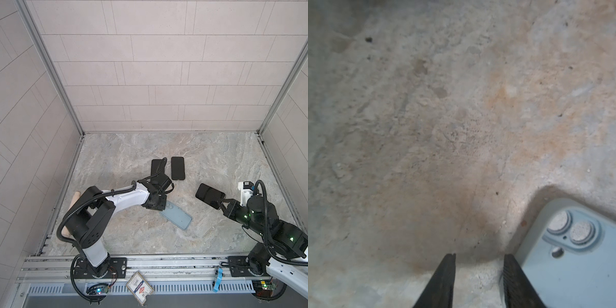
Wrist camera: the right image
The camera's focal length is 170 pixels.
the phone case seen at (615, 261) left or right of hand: right
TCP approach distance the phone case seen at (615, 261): 1.0 cm
